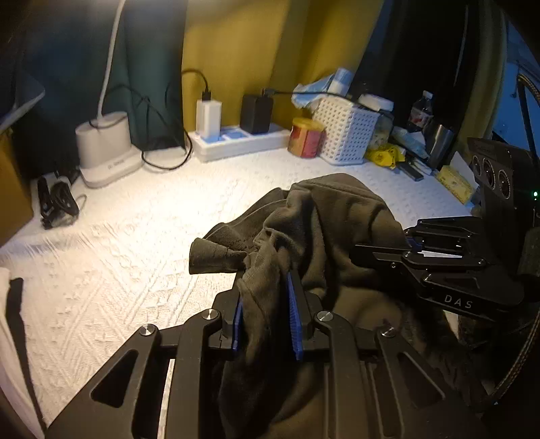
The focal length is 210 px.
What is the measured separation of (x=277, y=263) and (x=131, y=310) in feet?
0.383

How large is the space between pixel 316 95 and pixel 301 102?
0.032 meters

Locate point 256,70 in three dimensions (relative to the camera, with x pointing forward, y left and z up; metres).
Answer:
(0.267, 0.021, 0.240)

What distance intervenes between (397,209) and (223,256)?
0.930ft

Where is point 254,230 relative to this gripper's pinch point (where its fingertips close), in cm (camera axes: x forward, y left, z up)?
(0.6, 1.0, 2.8)

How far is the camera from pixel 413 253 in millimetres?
107

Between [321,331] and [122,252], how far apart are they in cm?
17.3

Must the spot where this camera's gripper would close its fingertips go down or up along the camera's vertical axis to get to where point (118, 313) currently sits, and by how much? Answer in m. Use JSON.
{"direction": "down", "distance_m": 0.035}

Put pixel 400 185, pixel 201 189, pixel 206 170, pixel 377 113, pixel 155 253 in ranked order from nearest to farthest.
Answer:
pixel 155 253
pixel 201 189
pixel 206 170
pixel 377 113
pixel 400 185

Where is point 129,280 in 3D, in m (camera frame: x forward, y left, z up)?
(0.134, 0.114, -0.049)

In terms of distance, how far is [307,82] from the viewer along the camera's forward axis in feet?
1.071

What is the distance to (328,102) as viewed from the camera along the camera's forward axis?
30.5 cm

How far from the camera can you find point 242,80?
0.273 m

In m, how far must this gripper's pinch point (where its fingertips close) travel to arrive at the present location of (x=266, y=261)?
0.029

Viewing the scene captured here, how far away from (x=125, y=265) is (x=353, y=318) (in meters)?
0.180

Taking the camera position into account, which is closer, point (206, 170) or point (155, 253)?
point (155, 253)

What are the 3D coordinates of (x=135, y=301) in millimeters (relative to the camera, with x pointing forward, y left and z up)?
(124, 102, -61)

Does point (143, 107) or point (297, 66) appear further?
point (297, 66)

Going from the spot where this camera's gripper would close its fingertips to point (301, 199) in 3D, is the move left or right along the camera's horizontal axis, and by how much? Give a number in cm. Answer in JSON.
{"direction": "right", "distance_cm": 2.0}

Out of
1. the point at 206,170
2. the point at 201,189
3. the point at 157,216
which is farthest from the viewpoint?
the point at 206,170

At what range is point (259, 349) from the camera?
0.078m

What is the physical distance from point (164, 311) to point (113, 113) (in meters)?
0.291

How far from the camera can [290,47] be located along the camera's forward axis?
0.877 ft

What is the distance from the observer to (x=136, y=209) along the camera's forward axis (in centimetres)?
19.0

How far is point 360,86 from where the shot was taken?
325 mm

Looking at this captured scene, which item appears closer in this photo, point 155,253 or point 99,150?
point 155,253

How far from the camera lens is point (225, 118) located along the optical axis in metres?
0.316
